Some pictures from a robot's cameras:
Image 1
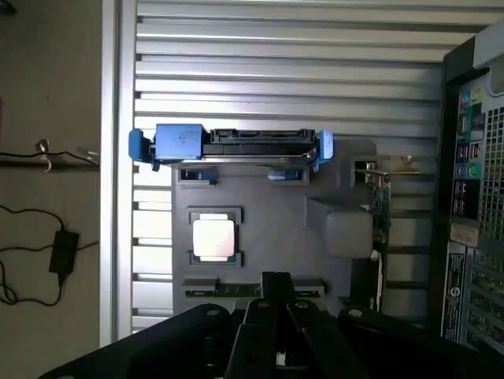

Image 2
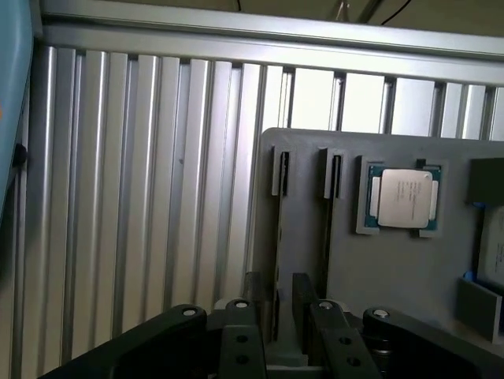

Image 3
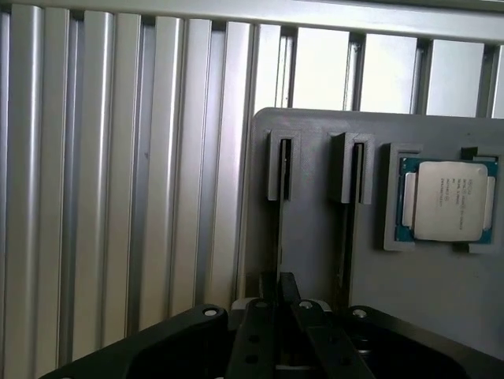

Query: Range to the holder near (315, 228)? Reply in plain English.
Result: The distance from the camera to the holder near (315, 228) is 6.9 inches.
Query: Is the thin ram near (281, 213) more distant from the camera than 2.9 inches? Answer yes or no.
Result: Yes.
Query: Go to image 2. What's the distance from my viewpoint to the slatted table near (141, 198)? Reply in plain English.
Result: Along the camera's viewing axis, the slatted table near (141, 198) is 9.6 inches out.
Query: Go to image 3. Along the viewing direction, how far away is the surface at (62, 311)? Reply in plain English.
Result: In camera coordinates, the surface at (62, 311) has a depth of 7.2 inches.
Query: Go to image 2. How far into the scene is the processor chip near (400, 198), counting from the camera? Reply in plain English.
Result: Relative to the camera, the processor chip near (400, 198) sits at a depth of 8.8 inches.
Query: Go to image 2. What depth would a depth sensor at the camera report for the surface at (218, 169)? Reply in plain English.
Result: Measured from the camera, the surface at (218, 169) is 9.5 inches away.
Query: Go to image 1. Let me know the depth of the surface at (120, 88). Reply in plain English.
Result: Relative to the camera, the surface at (120, 88) sits at a depth of 13.3 inches.
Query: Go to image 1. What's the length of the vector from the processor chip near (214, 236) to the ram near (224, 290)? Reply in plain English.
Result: The distance separating the processor chip near (214, 236) and the ram near (224, 290) is roughly 2.3 inches.
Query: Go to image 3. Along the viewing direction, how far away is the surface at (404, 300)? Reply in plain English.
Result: The surface at (404, 300) lies at roughly 7.0 inches from the camera.
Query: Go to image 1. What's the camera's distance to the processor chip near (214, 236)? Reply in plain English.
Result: Along the camera's viewing axis, the processor chip near (214, 236) is 12.5 inches out.
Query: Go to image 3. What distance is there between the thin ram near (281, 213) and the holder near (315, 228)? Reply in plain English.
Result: A string stretched from the thin ram near (281, 213) to the holder near (315, 228) would measure 1.3 inches.
